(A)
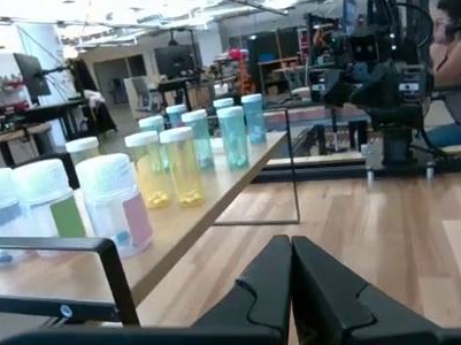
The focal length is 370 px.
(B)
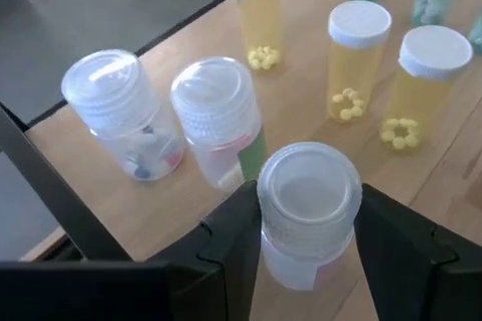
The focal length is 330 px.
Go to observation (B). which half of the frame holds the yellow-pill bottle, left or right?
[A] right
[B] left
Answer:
[A]
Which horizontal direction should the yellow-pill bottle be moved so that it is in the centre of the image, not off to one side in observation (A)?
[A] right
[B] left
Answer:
[A]
